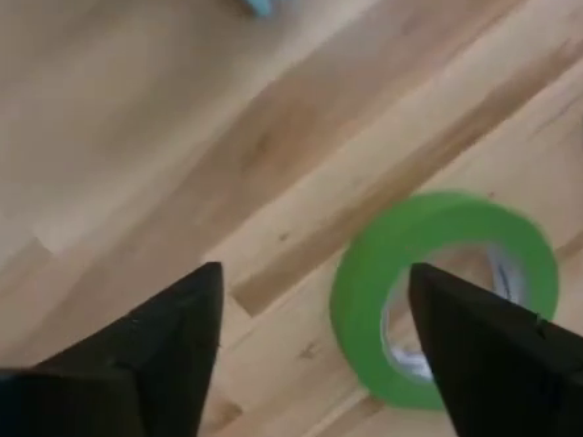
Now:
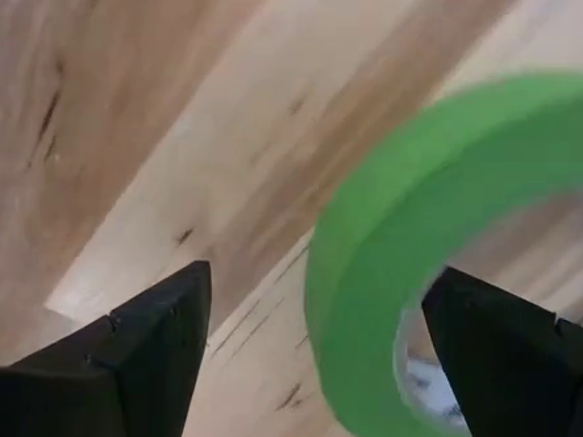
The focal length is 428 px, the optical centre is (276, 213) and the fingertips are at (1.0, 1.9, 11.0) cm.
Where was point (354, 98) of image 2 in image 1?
[380, 185]
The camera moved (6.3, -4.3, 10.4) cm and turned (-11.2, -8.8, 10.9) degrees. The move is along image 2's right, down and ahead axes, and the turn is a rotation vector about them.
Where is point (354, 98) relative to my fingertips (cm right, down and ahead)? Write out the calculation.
In image 1: (380, 185)
Lens distortion: small
With the camera's turn undone = (380, 185) rotated by (11.2, 8.8, -10.9) degrees = (442, 67)
Disparity in x = 442 - 354 = 88 px
Pixels from centre = 442 - 276 = 166 px
Depth = (focal length * move right - pixels from centre * move ahead) / disparity = (428 * 6.3 - 166 * 10.4) / 88 = (2696.4 - 1726.4) / 88 = 970 / 88 = 11.0 cm
Right of the camera = (x - centre x) * depth / focal length = (354 - 276) * 11.0 / 428 = 2.0 cm
Down from the camera = (y - centre y) * depth / focal length = (98 - 213) * 11.0 / 428 = -3.0 cm
From the fingertips = (right, down, depth) - fingertips = (2.0, -3.0, 11.0) - (1.0, 1.9, 11.0) = (1.0, -4.9, 0.0) cm
Is that point where the fingertips would close? no
